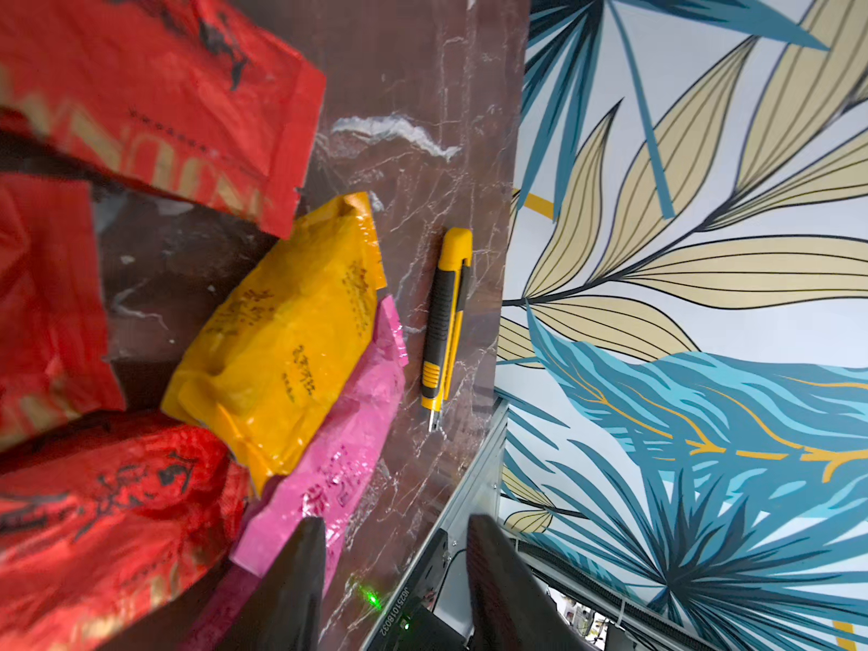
alignment move for the red sachet @ x=159, y=89 in inches? -> 2.2 left / 3.8 up
How much farther forward along the gripper's pointing direction is the yellow tea bag @ x=264, y=369 than the fingertips in inches? Leave out the unit. -> 1.3
In this picture, the yellow tea bag @ x=264, y=369 is left of the gripper or right? -> left
How far forward is the red sachet @ x=159, y=89, measured from the fingertips along where the gripper points in inches? Leave out the unit. -> 1.4
In a straight line, how far is the yellow utility knife @ x=452, y=276 from the fingertips in inches? Leave out the unit. -> 7.7
